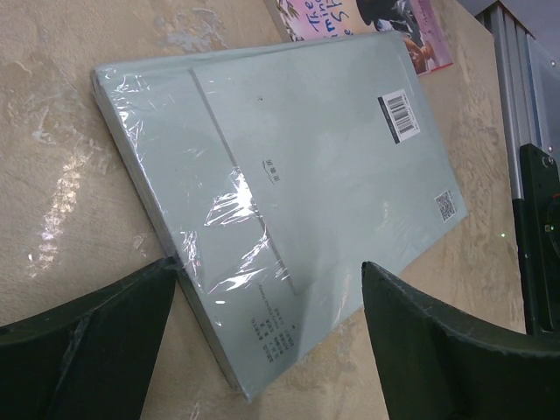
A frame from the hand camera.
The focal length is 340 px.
So is the pink picture book left of the fingers, or right of them?

right

Estimate how much forward motion is left before the fingertips draw even with the pink picture book. (Unit: inches) Digits only.

6.4

To grab the white barcode label at pixel (399, 115), do I steer left or right?

right

How far ahead along the tool axis is the white barcode label at pixel (399, 115) from the TCP (inches)? Digits only.

4.7

